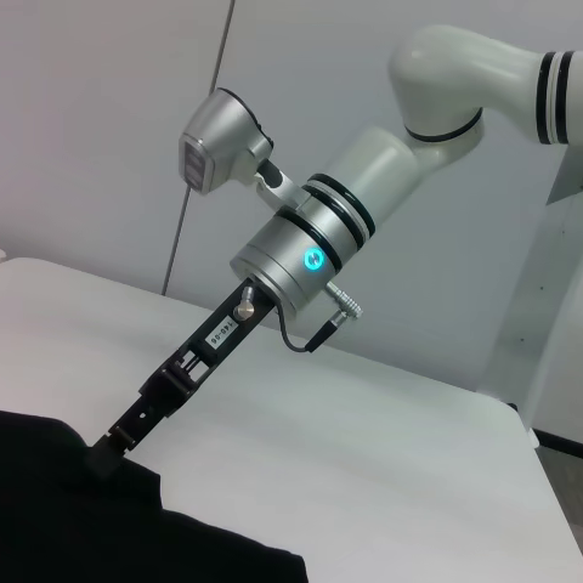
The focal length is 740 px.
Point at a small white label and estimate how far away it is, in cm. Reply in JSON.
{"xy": [227, 327], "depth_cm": 43.6}
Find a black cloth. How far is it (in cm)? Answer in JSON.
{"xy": [30, 516], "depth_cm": 38.1}
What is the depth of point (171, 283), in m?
0.85
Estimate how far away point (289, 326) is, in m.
0.84
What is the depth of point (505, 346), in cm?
231.4
